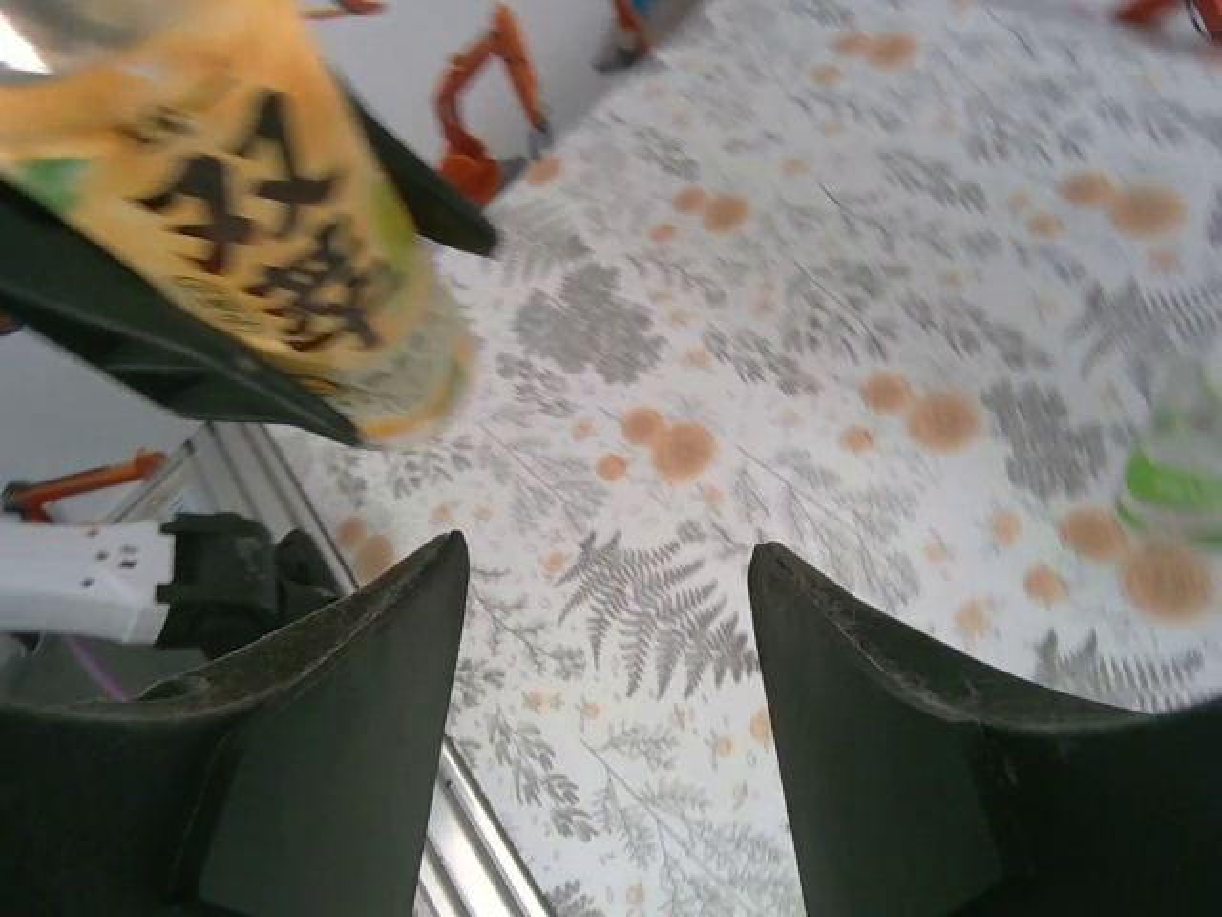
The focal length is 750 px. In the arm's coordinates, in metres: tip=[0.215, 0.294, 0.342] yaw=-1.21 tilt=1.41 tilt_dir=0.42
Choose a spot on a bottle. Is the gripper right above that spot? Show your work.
Bottle: at (184, 132)
Going straight down, the gripper lands at: (834, 767)
Gap right in the picture ≈ -0.037 m
Gap up in the picture ≈ 0.043 m
Picture right, in the arm's axes = (cos(yaw), sin(yaw)) = (cos(-1.21), sin(-1.21)) = (0.353, -0.936)
Picture up, in the arm's axes = (-sin(yaw), cos(yaw)) = (0.936, 0.353)
Move = gap right × picture right + gap up × picture up = -0.037 × (0.353, -0.936) + 0.043 × (0.936, 0.353) = (0.027, 0.050) m
New position = tip + move = (0.215, 0.294) + (0.027, 0.050) = (0.242, 0.344) m
Distance to move = √(0.027² + 0.050²) = 0.057 m
Lined up (within 0.02 m)? 0.057 ≥ 0.02, so no
